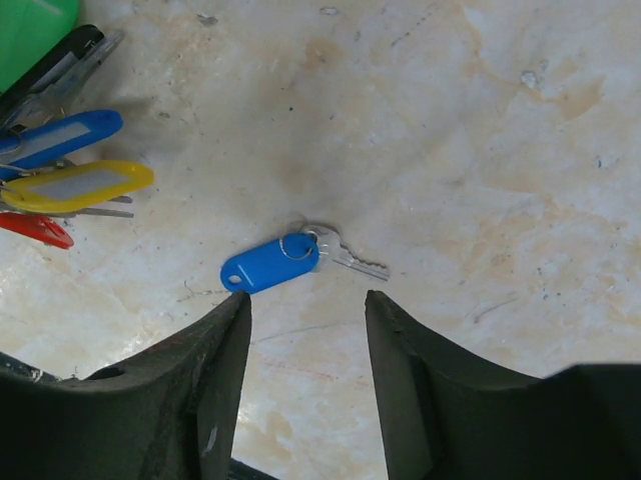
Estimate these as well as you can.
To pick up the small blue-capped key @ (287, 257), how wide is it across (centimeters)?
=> 2.0 cm
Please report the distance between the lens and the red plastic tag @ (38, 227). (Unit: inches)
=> 5.5 in
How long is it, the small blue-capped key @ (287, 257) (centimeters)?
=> 4.8 cm
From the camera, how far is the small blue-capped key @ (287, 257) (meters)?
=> 0.179 m
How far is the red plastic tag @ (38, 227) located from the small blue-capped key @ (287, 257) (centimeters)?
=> 9.6 cm
